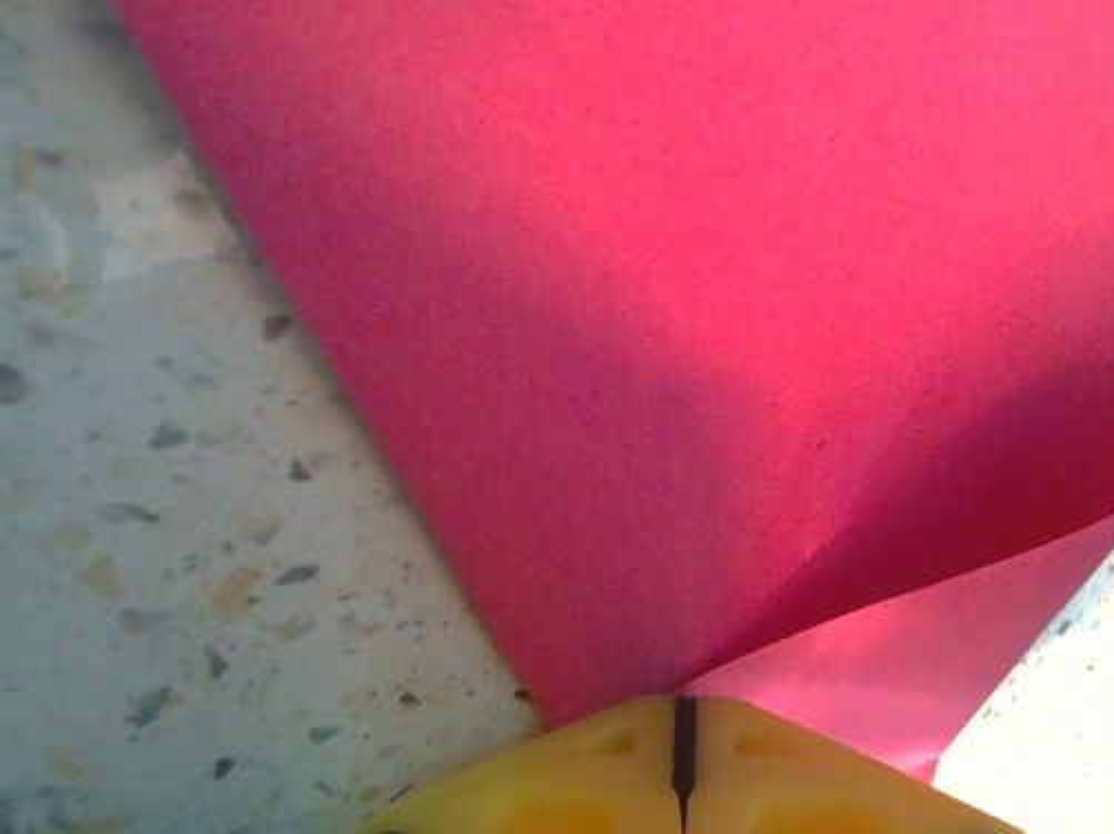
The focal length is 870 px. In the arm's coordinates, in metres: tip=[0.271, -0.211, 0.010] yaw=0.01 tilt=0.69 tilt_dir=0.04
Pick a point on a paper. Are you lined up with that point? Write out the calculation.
Paper: at (711, 231)
Where the gripper would land, going straight down: (671, 728)
Error right in the image ≈ 0.006 m
Error up in the image ≈ 0.054 m
Image right, in the arm's axes = (cos(yaw), sin(yaw)) = (cos(0.01), sin(0.01)) = (1.000, 0.010)
Image up, in the arm's axes = (-sin(yaw), cos(yaw)) = (-0.010, 1.000)
Move = error right * image right + error up * image up = 0.006 * (1.000, 0.010) + 0.054 * (-0.010, 1.000) = (0.005, 0.054) m
Goal = tip + move = (0.271, -0.211) + (0.005, 0.054) = (0.276, -0.157) m
Distance to move = sqrt(0.005^2 + 0.054^2) = 0.054 m
Lined up (within 0.02 m)? 0.054 >= 0.02, so no
